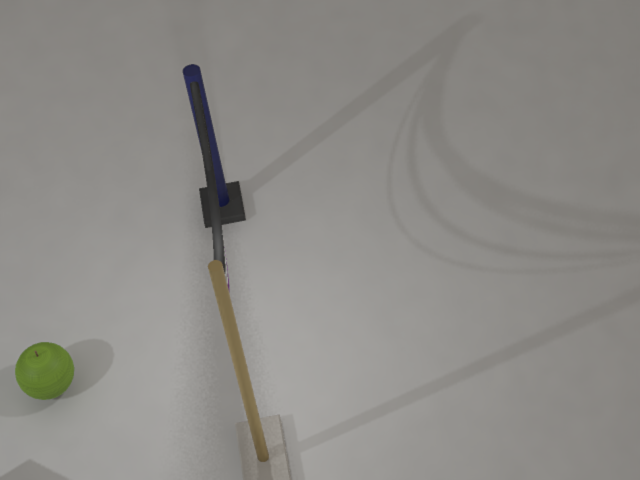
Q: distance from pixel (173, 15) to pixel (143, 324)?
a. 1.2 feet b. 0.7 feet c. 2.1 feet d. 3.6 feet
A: c
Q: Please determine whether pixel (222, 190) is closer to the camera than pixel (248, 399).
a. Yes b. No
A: b
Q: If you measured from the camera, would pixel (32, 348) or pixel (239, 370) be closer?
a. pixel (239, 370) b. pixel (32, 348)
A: a
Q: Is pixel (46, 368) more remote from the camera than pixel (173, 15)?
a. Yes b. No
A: b
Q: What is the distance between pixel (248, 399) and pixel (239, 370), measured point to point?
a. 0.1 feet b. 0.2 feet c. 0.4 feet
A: b
